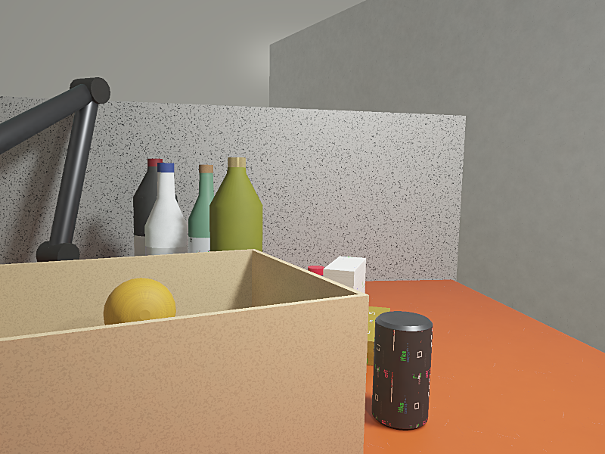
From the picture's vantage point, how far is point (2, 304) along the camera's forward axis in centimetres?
57.3

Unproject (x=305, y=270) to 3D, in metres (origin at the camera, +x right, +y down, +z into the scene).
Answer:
(0.003, 0.053, 0.575)

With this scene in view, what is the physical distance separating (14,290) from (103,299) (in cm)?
10.2

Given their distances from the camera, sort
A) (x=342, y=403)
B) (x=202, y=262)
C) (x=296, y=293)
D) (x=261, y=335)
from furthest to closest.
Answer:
(x=202, y=262) > (x=296, y=293) > (x=342, y=403) > (x=261, y=335)

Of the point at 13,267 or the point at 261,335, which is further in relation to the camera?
the point at 13,267

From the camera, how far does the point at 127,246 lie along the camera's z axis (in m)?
1.17

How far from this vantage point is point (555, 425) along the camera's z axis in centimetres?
55.3

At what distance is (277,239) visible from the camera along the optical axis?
1229mm

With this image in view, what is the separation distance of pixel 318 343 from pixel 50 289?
0.37m

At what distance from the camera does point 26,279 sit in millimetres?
582

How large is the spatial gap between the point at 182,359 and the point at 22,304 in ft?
1.05

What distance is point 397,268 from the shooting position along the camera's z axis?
1.29 meters

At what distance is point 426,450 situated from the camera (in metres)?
0.50

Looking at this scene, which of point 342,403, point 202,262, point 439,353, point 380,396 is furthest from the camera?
point 439,353

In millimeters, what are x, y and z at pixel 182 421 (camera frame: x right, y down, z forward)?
(-99, 160, 388)

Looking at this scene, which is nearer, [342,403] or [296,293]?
[342,403]

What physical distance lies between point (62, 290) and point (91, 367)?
0.29 metres

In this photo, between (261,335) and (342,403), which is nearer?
(261,335)

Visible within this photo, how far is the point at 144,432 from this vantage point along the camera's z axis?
0.37m

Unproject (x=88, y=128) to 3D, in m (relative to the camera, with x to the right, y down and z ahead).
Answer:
(-0.458, -0.212, 1.011)

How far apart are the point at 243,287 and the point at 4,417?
1.345 ft

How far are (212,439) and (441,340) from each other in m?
0.54

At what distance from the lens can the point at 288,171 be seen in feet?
3.98
